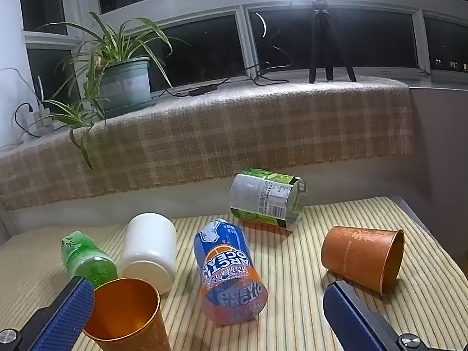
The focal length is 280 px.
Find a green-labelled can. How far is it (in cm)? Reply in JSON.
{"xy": [265, 196], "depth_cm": 38.6}
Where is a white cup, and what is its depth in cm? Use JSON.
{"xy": [150, 241], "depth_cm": 32.6}
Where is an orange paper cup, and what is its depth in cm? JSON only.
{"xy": [363, 255], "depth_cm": 24.9}
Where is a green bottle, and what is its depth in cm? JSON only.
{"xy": [82, 259], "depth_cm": 31.2}
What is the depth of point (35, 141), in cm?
54.4
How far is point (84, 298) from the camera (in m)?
0.097
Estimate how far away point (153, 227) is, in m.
0.352
